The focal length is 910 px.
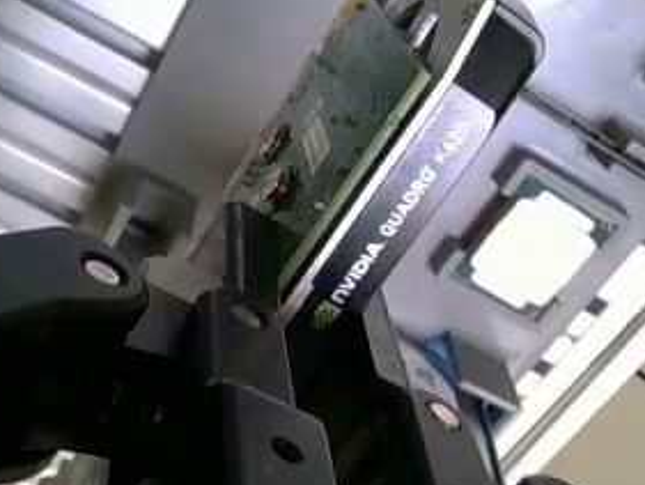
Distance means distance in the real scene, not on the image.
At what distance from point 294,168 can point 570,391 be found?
33.5 cm

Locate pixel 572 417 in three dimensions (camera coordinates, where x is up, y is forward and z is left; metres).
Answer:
(-0.087, 0.455, -0.124)

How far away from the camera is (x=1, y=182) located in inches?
14.97

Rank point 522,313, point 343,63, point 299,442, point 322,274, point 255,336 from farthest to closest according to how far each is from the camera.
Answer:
point 522,313, point 343,63, point 322,274, point 255,336, point 299,442

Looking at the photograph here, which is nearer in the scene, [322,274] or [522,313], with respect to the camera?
[322,274]

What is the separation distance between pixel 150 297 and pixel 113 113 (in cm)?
26.6

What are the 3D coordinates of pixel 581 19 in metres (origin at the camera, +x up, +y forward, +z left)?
(0.084, 0.358, -0.098)

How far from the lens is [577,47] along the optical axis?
363 millimetres

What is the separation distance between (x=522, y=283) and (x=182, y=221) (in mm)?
147

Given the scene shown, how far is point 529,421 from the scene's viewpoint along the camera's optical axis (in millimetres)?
455

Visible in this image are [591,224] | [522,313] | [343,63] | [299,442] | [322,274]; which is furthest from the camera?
[522,313]

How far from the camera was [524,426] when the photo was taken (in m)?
0.46

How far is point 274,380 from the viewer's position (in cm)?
10.9

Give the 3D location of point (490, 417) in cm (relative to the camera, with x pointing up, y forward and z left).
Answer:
(-7.7, 40.0, -7.3)

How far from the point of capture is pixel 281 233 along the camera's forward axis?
0.461 ft

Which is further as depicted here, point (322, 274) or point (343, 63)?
point (343, 63)

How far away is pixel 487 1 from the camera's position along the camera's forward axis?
12.5 cm

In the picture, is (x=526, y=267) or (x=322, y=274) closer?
(x=322, y=274)

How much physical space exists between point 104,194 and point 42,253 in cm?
28.7

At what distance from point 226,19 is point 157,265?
243 millimetres

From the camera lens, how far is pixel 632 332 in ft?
1.43

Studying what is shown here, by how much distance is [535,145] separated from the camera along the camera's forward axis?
1.247 ft
